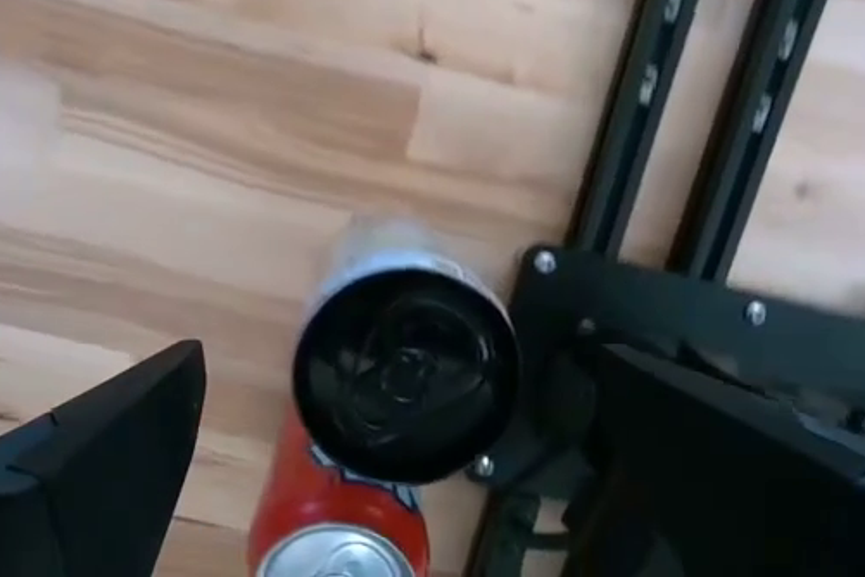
From the tips of the fingers, how far forward along the approach axis is the silver can @ x=404, y=372, in millimeters? Roughly is fine. Return JSON.
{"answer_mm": 20}
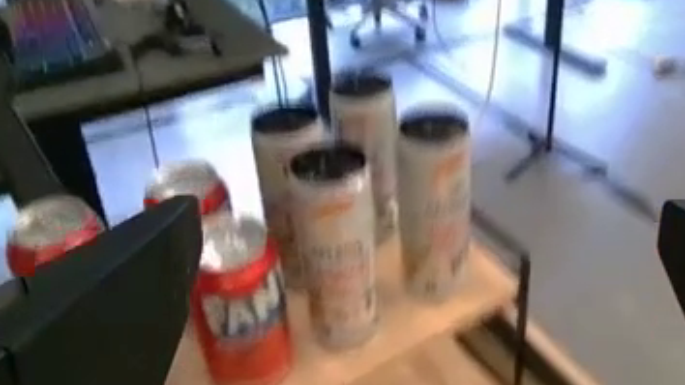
From the tips of the fingers, how far forward along the approach axis is the cans @ x=335, y=221, in millimeters? Roughly is fine. Return JSON.
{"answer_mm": 277}
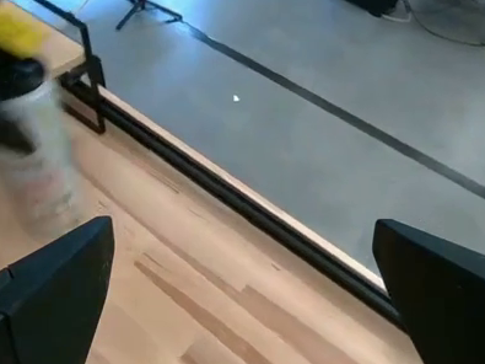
From the tips of the fingers, how far forward along the approach axis is the silver can @ x=43, y=171, in millimeters? Roughly is fine. Return JSON.
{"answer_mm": 179}
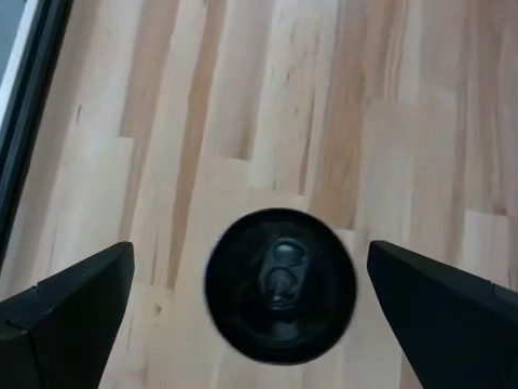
From the tips of the fingers, how far forward along the approach axis is the upright can @ x=280, y=285, in millimeters? Roughly is fine. Return JSON.
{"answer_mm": 5}
